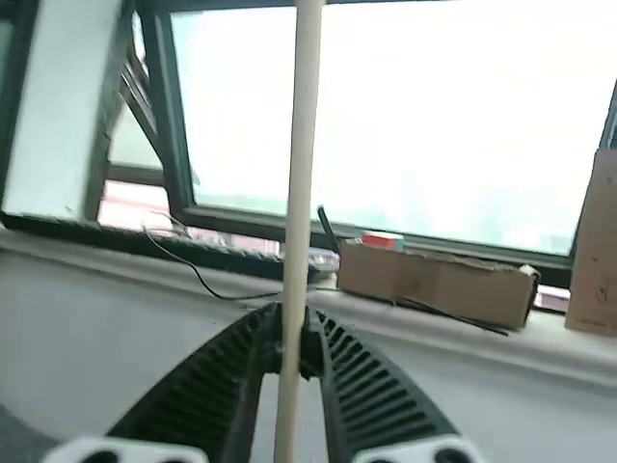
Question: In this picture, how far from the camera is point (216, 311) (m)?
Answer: About 0.530 m

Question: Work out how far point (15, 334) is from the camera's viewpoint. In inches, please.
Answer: About 25.3 in

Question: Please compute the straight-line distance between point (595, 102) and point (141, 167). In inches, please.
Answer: About 39.3 in

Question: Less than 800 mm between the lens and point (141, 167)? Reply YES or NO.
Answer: NO

